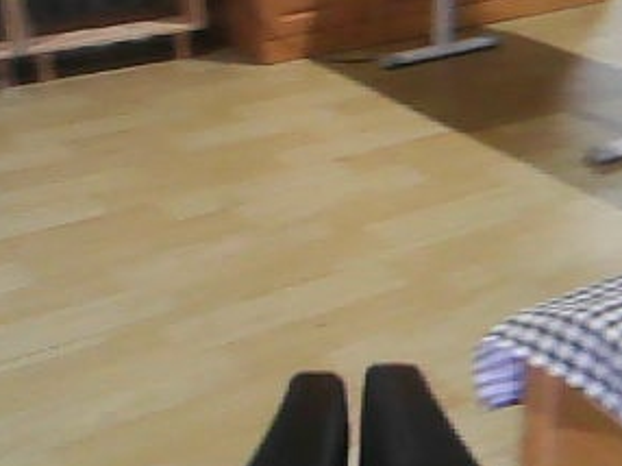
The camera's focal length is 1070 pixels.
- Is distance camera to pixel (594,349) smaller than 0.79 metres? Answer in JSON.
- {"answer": false}
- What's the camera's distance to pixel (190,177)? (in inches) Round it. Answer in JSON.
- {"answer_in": 107}
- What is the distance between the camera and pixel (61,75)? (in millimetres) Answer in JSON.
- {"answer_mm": 3475}
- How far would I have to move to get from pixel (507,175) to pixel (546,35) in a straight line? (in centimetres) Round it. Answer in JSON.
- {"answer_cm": 134}
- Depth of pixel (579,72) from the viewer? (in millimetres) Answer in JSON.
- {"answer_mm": 3410}
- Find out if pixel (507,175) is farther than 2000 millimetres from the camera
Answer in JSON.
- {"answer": true}
